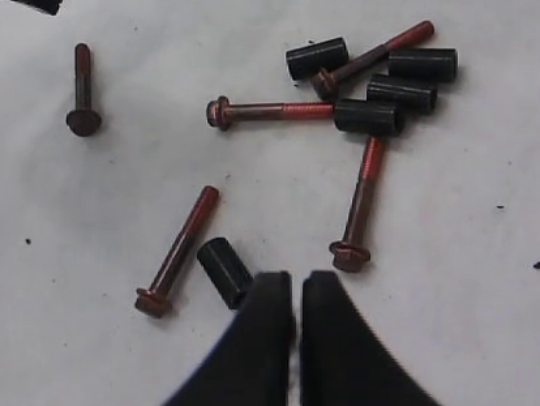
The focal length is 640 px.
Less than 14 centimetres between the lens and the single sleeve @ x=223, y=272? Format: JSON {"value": false}
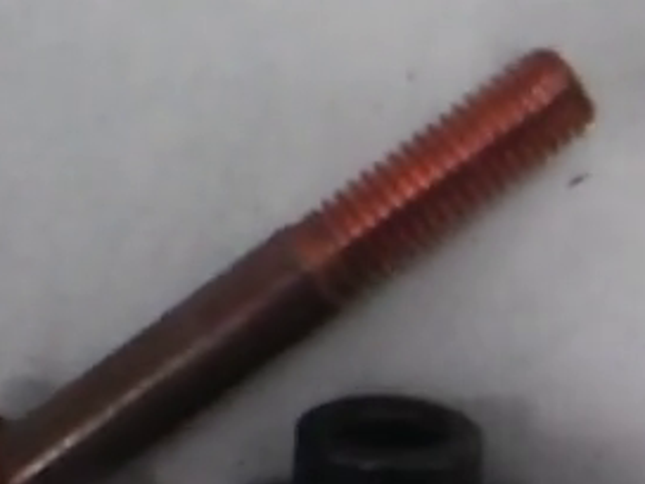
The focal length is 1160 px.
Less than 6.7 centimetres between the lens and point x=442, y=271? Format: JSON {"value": false}
